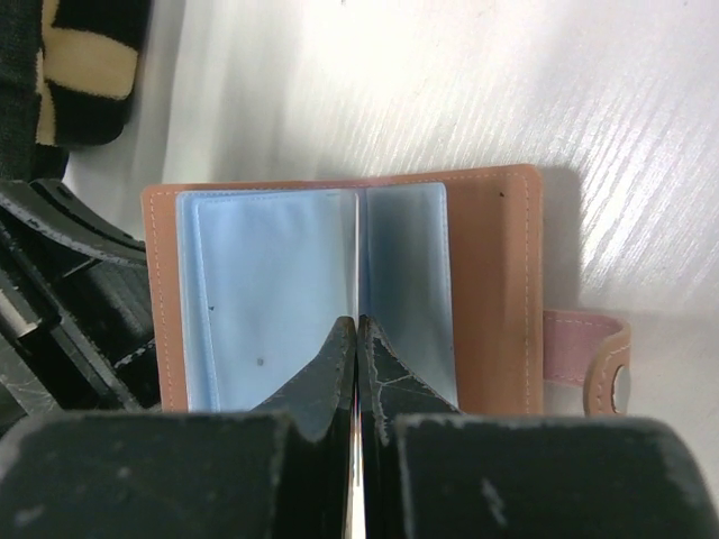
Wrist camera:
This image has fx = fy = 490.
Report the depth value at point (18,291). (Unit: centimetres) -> 16.2
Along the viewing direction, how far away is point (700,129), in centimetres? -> 11.6
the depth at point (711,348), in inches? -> 4.7
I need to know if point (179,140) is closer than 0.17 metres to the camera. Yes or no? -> No
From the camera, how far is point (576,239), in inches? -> 5.4
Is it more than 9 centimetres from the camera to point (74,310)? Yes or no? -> Yes
